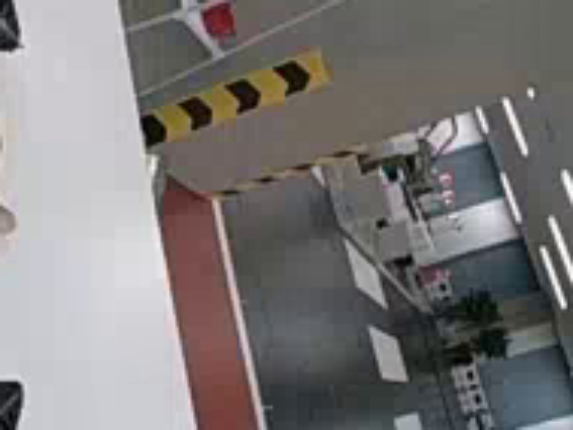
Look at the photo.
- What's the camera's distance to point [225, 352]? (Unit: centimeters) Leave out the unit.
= 286.2
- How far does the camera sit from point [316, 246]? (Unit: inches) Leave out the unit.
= 221.3
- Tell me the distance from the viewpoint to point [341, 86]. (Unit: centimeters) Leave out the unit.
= 242.9
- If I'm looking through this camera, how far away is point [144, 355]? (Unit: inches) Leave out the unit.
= 18.1
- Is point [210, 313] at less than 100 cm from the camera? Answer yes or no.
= no
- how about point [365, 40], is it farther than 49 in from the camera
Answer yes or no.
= yes
